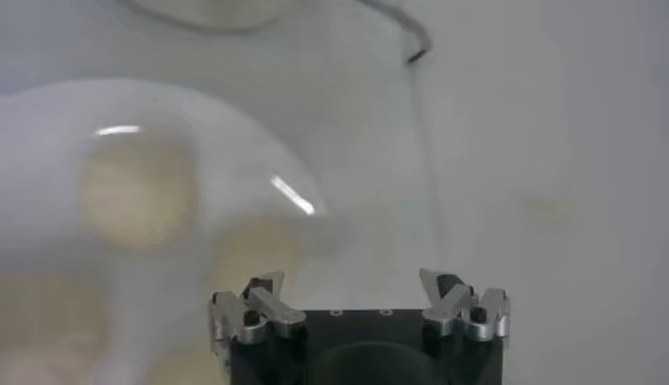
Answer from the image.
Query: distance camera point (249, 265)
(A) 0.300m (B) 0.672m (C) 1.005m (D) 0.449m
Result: A
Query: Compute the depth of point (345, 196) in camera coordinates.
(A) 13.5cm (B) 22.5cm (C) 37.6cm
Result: C
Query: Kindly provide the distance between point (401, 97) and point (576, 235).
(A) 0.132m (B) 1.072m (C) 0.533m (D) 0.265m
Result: D
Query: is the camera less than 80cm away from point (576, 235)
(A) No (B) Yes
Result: B
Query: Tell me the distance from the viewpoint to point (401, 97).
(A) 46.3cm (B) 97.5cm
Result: A
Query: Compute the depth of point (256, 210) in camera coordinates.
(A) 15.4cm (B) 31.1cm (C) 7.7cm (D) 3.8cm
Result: B
